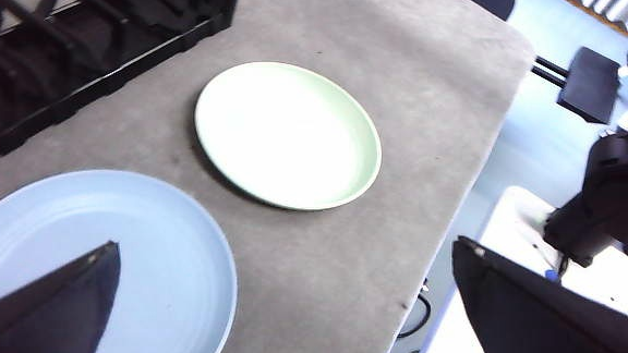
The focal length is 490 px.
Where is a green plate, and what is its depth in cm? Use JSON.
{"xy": [288, 135], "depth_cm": 53.9}
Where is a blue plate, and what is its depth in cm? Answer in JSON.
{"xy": [165, 285], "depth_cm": 39.4}
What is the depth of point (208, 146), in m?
0.479
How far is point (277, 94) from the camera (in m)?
0.577
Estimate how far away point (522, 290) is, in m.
0.101
